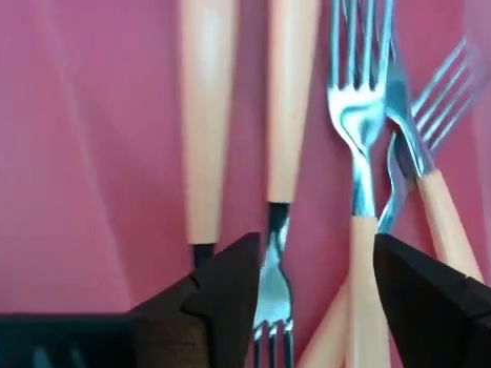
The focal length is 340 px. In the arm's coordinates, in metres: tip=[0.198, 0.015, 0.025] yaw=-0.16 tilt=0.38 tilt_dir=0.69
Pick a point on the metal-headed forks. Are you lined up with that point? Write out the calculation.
Metal-headed forks: at (354, 166)
Going straight down, the gripper lands at: (293, 230)
Error right in the image ≈ 0.025 m
Error up in the image ≈ 0.025 m
Image right, in the arm's axes = (cos(yaw), sin(yaw)) = (cos(-0.16), sin(-0.16)) = (0.987, -0.159)
Image up, in the arm's axes = (-sin(yaw), cos(yaw)) = (0.159, 0.987)
Move = error right × image right + error up × image up = 0.025 × (0.987, -0.159) + 0.025 × (0.159, 0.987) = (0.029, 0.021) m
Goal = tip + move = (0.198, 0.015) + (0.029, 0.021) = (0.227, 0.036) m
Length of the move = √(0.029² + 0.021²) = 0.036 m
Lined up (within 0.02 m)? 0.036 ≥ 0.02, so no
